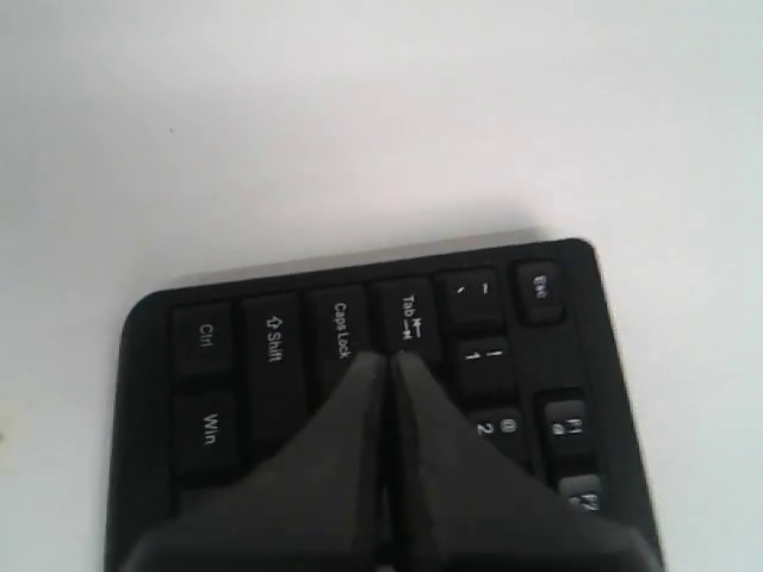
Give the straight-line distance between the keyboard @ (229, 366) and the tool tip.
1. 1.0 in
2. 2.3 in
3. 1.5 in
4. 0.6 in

2

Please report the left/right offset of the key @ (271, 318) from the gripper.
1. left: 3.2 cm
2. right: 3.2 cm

1

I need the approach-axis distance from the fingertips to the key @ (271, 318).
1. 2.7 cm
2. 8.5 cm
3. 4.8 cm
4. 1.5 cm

3

